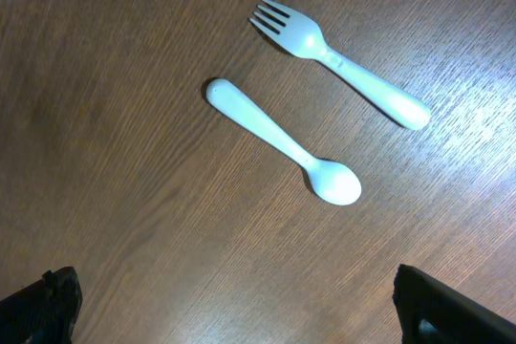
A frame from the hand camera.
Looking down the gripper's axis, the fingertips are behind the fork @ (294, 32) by 16.7 cm.
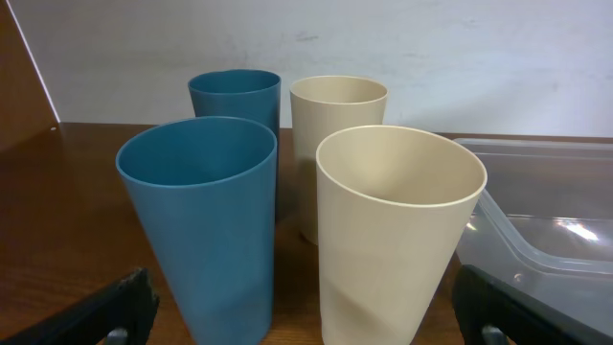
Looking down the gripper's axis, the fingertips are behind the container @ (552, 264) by 8.7 cm.
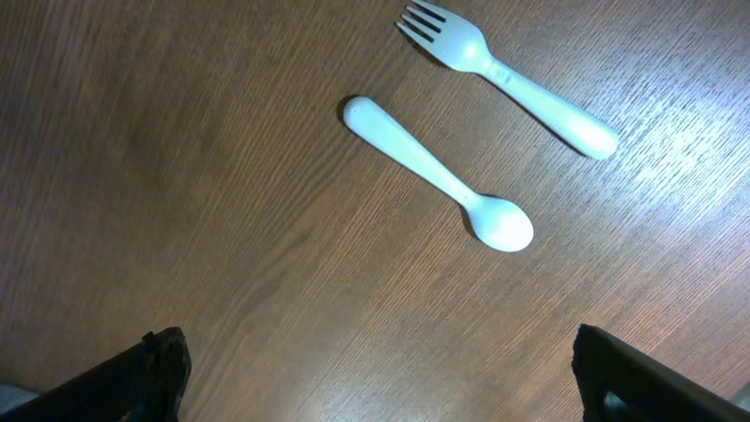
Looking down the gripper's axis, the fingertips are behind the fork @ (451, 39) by 16.7 cm.
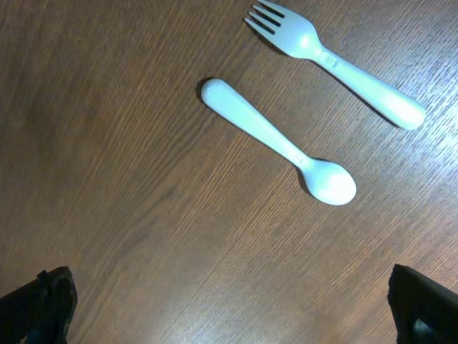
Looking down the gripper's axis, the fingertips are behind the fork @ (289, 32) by 16.7 cm.
